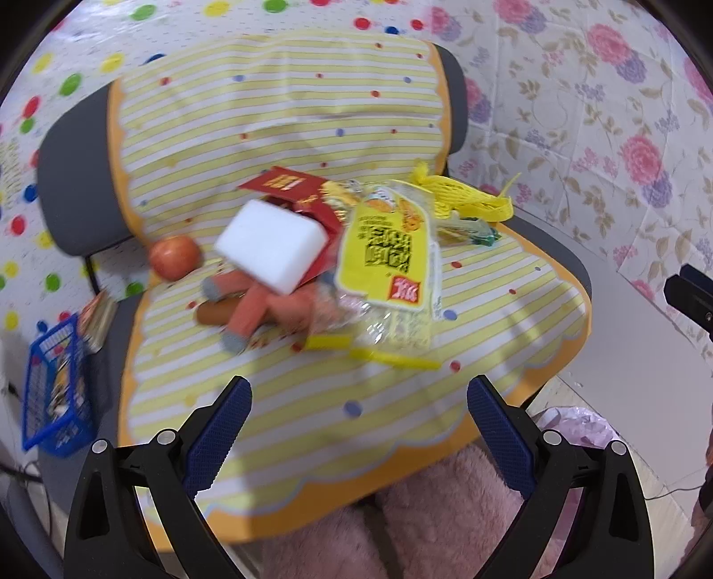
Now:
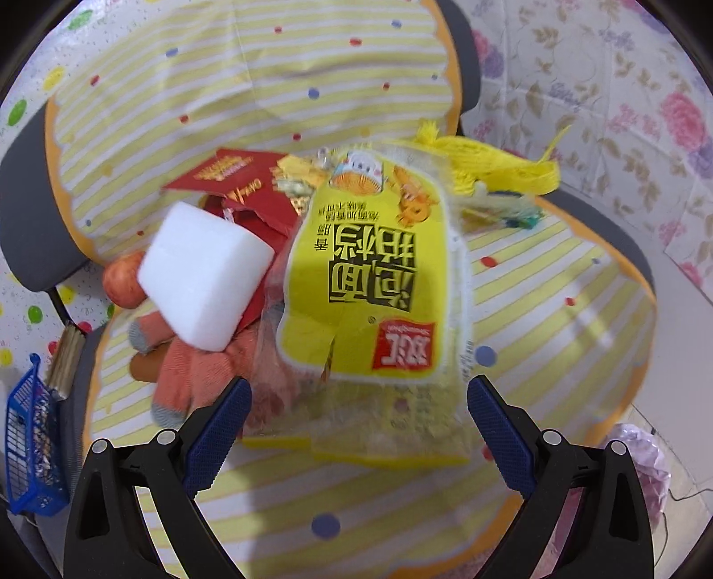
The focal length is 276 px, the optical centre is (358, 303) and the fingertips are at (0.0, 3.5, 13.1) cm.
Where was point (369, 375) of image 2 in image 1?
[386, 301]
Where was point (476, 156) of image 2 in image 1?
[453, 192]
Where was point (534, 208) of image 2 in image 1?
[490, 230]
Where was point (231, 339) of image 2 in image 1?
[296, 288]
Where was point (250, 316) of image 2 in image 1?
[310, 275]
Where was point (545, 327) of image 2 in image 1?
[492, 304]
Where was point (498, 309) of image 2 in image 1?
[461, 291]
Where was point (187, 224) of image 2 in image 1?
[265, 214]
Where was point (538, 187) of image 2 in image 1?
[496, 215]
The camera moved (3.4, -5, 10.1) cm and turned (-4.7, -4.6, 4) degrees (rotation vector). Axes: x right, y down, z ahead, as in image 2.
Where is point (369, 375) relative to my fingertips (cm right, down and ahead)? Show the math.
In image 1: (386, 301)
Lens distortion: small
Without the rotation = (386, 301) rotated by (4.7, 4.6, -4) degrees = (408, 275)
Parallax in y = 275 - 375 = -100 px
Pixels from centre = 275 - 303 = -28 px
Depth = (focal length · move down - pixels from centre · move ahead) / parallax = (276 · (-5) - (-28) · 10.1) / (-100) = (-1380 - (-282.8)) / (-100) = -1097.2 / (-100) = 11.0 cm
Right of the camera = (x - centre x) · depth / focal length = (369 - 358) · 11.0 / 276 = 0.4 cm
Down from the camera = (y - centre y) · depth / focal length = (375 - 303) · 11.0 / 276 = 2.9 cm
From the fingertips = (right, down, depth) - fingertips = (0.4, 2.9, 11.0) - (0.0, 3.5, 13.1) = (0.4, -0.6, -2.1) cm
Would closing now pinch that exact spot? maybe
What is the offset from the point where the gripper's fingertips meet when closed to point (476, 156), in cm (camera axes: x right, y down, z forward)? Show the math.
In image 1: (453, 192)
Lens distortion: too large to triangulate
Depth by eye ≈ 24.8 cm
Right of the camera ≈ 12.7 cm
Down from the camera ≈ -15.9 cm
From the fingertips = (right, down, depth) - fingertips = (12.7, -15.9, 24.8) - (0.0, 3.5, 13.1) = (12.7, -19.4, 11.7) cm
Would closing now pinch that exact spot? no
